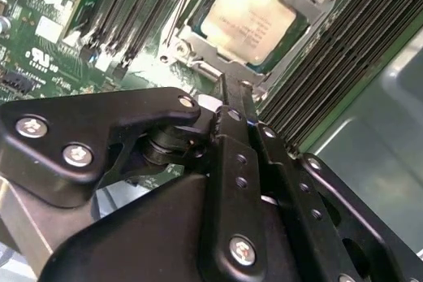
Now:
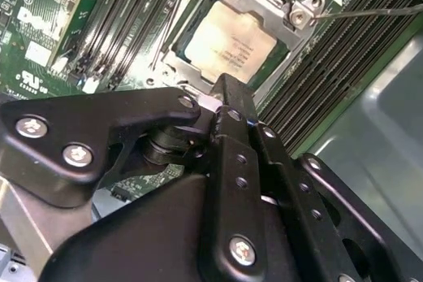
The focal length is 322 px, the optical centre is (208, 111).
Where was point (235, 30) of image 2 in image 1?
[254, 3]
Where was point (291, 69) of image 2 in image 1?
[309, 46]
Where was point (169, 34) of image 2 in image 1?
[184, 8]
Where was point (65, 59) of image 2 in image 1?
[77, 33]
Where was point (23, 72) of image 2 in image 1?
[33, 49]
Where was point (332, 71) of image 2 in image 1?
[351, 48]
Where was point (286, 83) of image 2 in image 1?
[303, 61]
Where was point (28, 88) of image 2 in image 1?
[37, 67]
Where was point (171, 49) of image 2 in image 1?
[187, 24]
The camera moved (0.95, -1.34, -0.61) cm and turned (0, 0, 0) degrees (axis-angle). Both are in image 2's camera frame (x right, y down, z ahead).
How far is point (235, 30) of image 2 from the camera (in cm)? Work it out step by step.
In image 1: (254, 3)
Lens distortion: small
Corrected for the turn = (254, 3) rotated by (0, 0, 0) degrees = (254, 3)
Disparity in y = 3 − 30 = -27 px
Pixels from centre = 3 − 111 = -108 px
Depth = (focal length × move down − pixels from centre × move ahead) / disparity = (322 × (-1.34) − (-108) × (-0.61)) / (-27) = (-431.48 − 65.88) / (-27) = -497.36 / (-27) = 18.4 cm
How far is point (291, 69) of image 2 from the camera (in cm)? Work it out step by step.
In image 1: (309, 46)
Lens distortion: small
Corrected for the turn = (309, 46) rotated by (0, 0, 0) degrees = (309, 46)
Disparity in y = 46 − 69 = -23 px
Pixels from centre = 46 − 111 = -65 px
Depth = (focal length × move down − pixels from centre × move ahead) / disparity = (322 × (-1.34) − (-65) × (-0.61)) / (-23) = (-431.48 − 39.65) / (-23) = -471.13 / (-23) = 20.5 cm
